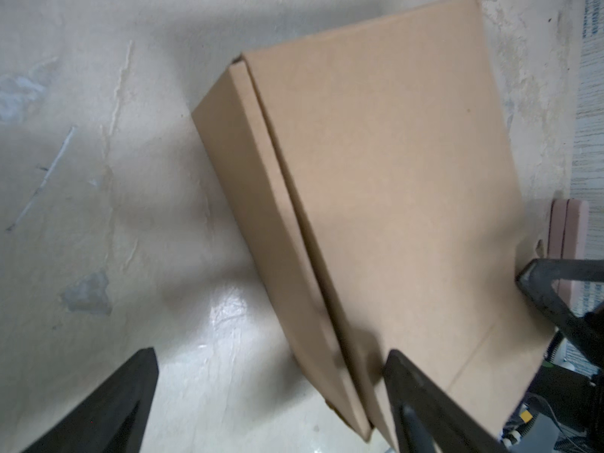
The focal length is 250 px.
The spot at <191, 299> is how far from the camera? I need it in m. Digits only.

0.116

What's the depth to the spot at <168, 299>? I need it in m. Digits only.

0.110

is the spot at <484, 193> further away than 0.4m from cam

no

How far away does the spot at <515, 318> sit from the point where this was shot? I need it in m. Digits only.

0.169

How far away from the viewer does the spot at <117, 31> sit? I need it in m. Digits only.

0.090

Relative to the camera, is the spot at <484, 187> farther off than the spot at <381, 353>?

yes

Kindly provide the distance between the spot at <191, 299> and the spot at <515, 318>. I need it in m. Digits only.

0.186

